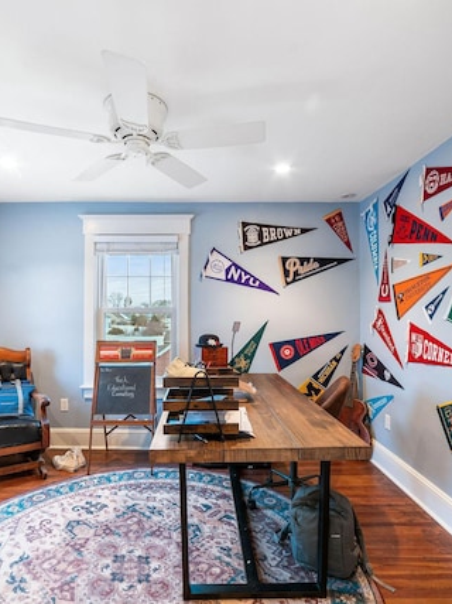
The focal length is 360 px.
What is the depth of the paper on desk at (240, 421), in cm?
174.3
